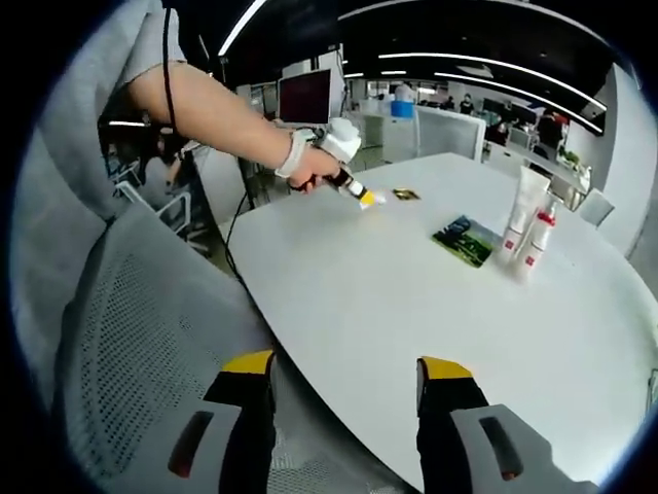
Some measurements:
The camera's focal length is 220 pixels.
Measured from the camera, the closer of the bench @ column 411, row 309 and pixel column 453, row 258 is the bench @ column 411, row 309.
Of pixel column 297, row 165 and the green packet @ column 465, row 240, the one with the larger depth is the green packet @ column 465, row 240.
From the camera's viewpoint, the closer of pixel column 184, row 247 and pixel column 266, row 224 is pixel column 184, row 247.
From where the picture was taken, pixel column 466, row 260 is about 346 millimeters away.
